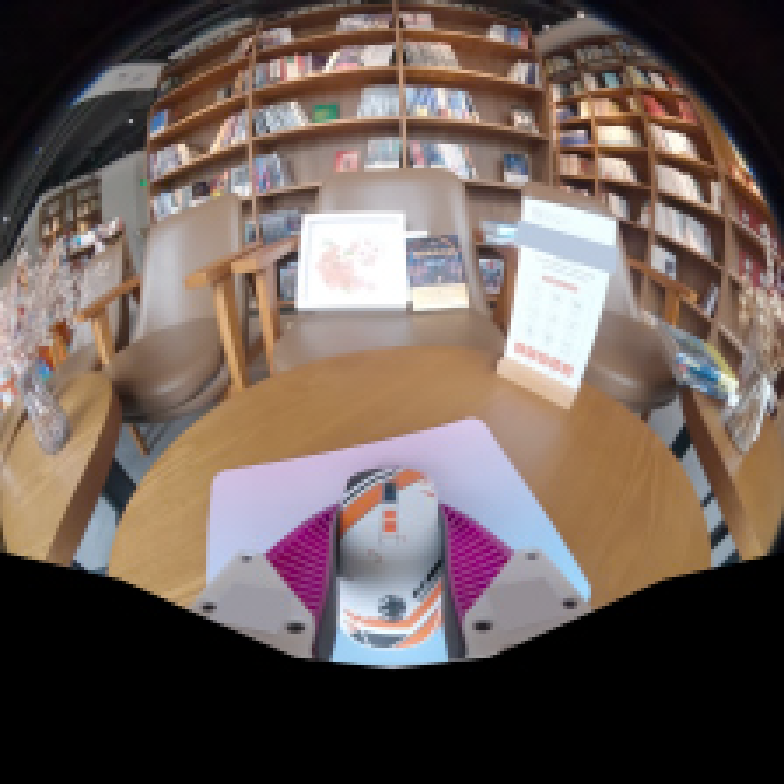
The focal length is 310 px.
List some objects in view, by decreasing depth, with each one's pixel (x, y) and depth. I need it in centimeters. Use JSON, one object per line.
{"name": "dark blue book", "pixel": [516, 166], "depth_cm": 131.1}
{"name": "brown leather armchair", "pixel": [194, 309], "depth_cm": 82.3}
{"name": "white framed picture", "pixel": [348, 260], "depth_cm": 76.1}
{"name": "brown leather armchair", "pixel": [435, 201], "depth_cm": 76.0}
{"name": "brown leather armchair", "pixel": [628, 365], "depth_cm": 54.8}
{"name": "white menu sign", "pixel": [558, 302], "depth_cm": 27.9}

